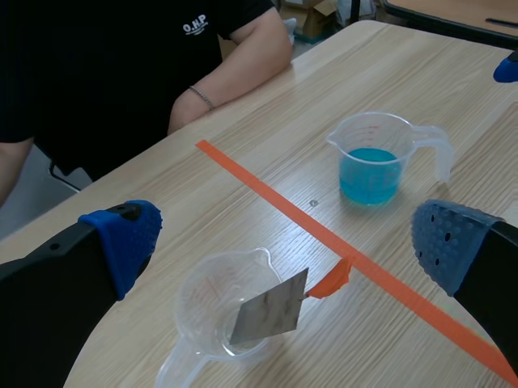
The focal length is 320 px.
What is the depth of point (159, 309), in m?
0.362
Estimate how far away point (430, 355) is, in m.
0.291
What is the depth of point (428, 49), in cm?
62.5
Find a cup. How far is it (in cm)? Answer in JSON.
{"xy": [376, 143], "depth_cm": 41.8}
